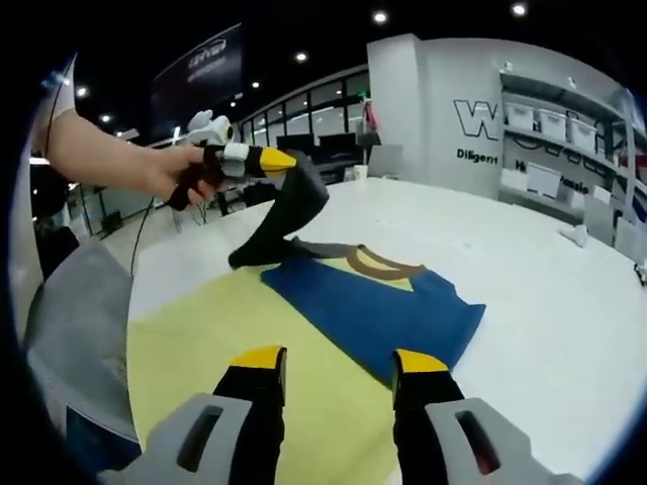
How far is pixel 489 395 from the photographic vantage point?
0.127 metres

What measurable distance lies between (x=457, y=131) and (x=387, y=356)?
2.705 m

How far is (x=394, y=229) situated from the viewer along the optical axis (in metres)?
0.475

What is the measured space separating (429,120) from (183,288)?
2.827 metres

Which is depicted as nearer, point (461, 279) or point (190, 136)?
point (190, 136)

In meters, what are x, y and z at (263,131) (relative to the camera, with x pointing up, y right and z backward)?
(3.504, -2.079, -5.228)

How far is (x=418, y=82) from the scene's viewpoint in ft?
5.782

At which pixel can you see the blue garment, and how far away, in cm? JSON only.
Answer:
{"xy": [374, 308], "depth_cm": 25.2}

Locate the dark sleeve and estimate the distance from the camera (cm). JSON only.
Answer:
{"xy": [278, 217], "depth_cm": 32.3}

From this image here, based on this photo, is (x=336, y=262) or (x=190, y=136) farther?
(x=336, y=262)

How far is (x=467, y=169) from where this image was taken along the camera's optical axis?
204.6cm

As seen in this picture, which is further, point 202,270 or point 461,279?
point 202,270

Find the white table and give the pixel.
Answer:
[546, 303]

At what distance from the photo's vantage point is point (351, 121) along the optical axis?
3.445m

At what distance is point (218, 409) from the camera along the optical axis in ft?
0.163

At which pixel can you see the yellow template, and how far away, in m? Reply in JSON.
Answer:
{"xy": [212, 354], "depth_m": 0.197}

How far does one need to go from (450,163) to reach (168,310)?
2790 millimetres

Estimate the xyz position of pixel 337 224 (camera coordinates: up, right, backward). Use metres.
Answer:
(0.069, 0.005, -0.523)

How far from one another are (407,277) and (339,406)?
0.677ft

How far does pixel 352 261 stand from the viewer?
35.5 cm

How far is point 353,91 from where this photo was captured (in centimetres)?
309.7
